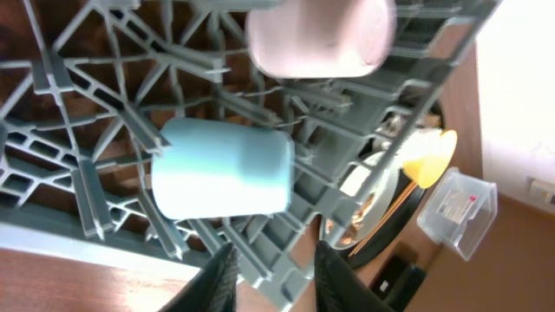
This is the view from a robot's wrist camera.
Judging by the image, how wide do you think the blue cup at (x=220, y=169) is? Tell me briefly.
About 8.9 cm across.
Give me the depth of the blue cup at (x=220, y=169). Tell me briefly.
About 17.6 cm.
